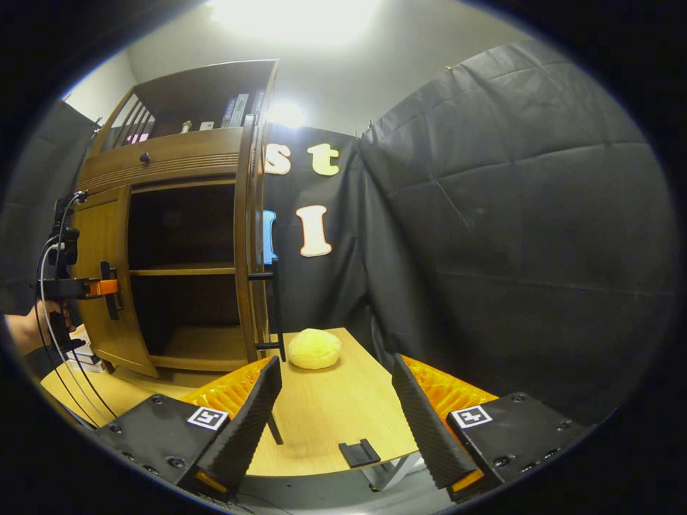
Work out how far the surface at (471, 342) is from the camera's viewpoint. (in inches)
Estimated at 25 inches.

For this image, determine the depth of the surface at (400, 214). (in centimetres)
It's 98 centimetres away.

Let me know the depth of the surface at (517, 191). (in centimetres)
The camera is 46 centimetres from the surface at (517, 191).

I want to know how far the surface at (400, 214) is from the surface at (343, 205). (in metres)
0.48 metres

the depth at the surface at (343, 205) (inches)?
54 inches, roughly.

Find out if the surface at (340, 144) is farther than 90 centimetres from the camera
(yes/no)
yes

